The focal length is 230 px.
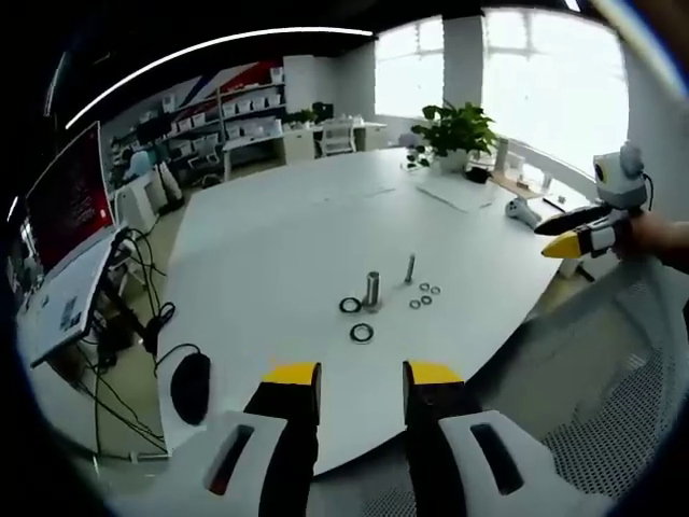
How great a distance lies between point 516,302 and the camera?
0.364 meters

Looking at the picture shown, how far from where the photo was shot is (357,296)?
390 mm

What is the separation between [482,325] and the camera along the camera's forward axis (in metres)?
0.331

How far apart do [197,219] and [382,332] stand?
735mm

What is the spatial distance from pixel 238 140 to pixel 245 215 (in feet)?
11.758

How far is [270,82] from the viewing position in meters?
3.726

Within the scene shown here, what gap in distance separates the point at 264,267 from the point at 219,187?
74.6cm

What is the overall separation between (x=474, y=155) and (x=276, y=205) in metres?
0.972

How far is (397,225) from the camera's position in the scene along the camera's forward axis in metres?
0.576

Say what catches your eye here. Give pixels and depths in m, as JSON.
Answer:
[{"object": "black mouse", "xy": [191, 388], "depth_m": 0.217}, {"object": "dark washer", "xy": [362, 333], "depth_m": 0.332}, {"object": "thinner bolt", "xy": [410, 268], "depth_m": 0.393}, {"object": "thick upright stud", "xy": [373, 289], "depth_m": 0.344}, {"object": "white desk", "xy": [280, 232], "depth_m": 0.559}]

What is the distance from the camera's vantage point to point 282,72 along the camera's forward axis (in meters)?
3.676

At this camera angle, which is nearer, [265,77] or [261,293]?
[261,293]

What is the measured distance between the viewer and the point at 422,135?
970 millimetres

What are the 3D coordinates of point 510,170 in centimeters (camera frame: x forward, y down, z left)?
(120.7, -62.6, -106.6)

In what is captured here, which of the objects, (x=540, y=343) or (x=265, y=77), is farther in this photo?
(x=265, y=77)

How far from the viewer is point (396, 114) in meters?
3.471

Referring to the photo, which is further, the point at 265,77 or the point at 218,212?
the point at 265,77

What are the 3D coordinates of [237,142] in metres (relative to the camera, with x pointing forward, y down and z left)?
(2.962, -1.930, 1.920)
